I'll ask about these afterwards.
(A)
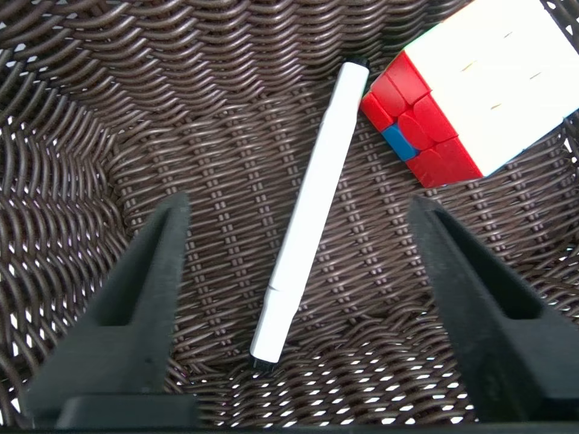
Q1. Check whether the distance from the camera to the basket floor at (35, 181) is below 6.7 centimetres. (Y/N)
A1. N

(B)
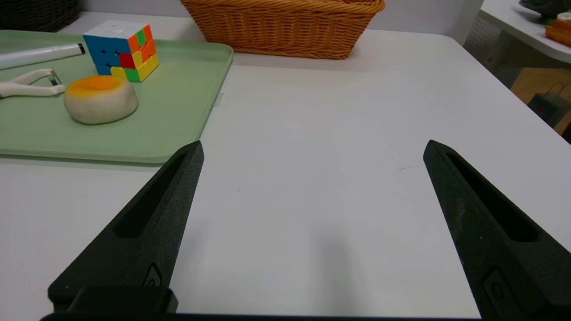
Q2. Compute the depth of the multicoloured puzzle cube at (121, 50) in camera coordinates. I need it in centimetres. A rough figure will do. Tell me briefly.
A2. Estimated at 33 centimetres.

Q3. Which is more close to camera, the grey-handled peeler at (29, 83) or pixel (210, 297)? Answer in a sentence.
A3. I'd say pixel (210, 297).

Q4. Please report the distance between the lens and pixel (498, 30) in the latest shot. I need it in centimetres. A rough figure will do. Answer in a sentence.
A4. That's 84 centimetres.

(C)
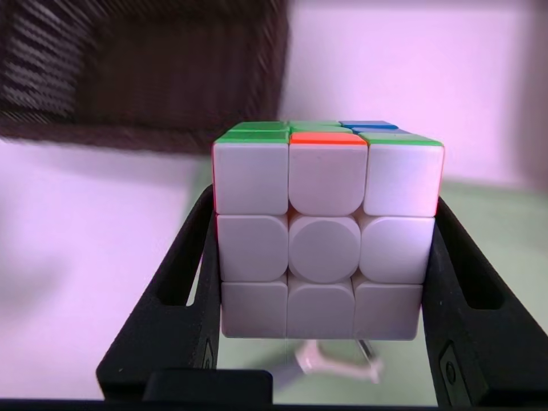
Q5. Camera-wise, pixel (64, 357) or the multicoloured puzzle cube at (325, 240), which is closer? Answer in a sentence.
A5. That's the multicoloured puzzle cube at (325, 240).

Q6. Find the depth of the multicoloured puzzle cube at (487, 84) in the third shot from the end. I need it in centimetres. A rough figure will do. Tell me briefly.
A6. 15 centimetres from the camera.

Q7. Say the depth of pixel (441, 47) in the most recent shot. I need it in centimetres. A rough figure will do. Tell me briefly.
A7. Around 34 centimetres.

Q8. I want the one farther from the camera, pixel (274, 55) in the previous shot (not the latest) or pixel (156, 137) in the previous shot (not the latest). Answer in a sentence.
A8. It would be pixel (274, 55) in the previous shot (not the latest).

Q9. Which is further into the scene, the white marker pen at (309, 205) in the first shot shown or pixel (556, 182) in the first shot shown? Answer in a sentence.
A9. The farther one is pixel (556, 182) in the first shot shown.

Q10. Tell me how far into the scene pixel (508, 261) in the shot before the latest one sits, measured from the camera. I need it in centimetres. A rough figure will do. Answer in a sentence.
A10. I'd estimate 7 centimetres.

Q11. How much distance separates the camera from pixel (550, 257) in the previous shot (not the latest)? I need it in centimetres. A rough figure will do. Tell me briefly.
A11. About 7 centimetres.

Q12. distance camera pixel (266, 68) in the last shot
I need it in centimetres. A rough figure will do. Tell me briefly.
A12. Roughly 26 centimetres from the viewpoint.

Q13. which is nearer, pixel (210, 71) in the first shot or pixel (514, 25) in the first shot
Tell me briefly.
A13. pixel (514, 25) in the first shot

